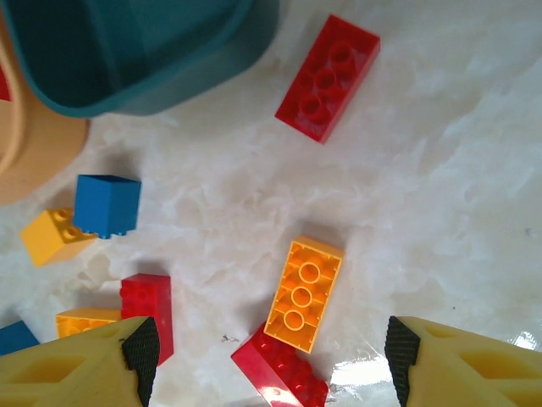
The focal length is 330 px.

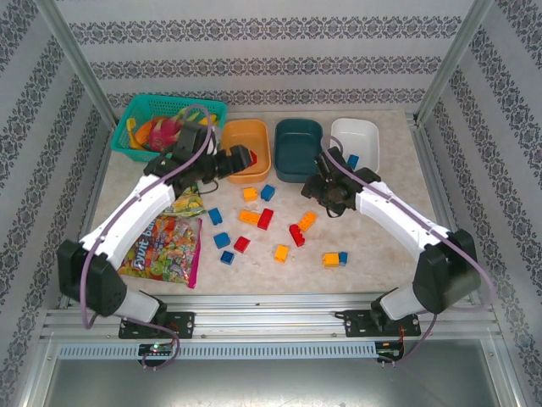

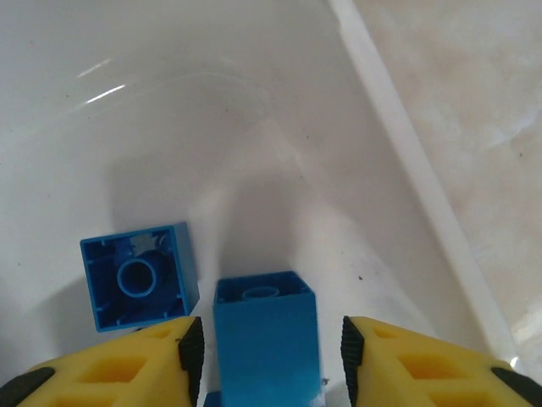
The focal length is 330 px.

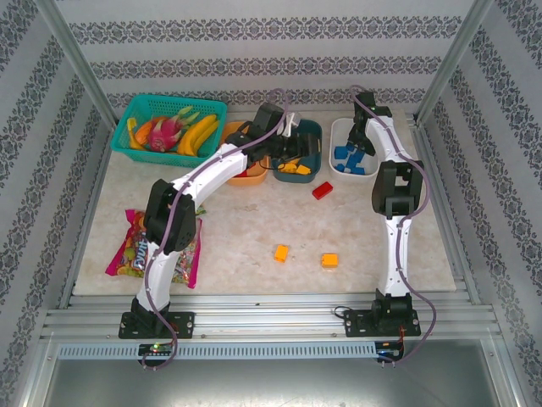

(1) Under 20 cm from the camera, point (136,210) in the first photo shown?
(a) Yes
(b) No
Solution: b
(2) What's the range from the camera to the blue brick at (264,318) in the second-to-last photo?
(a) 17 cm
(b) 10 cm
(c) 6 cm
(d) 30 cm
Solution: b
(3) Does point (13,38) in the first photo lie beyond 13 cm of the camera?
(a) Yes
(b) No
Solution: a
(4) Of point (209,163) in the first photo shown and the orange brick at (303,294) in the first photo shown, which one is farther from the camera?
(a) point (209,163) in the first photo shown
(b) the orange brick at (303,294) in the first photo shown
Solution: a
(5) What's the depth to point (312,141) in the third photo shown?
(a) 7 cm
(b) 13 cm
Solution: b
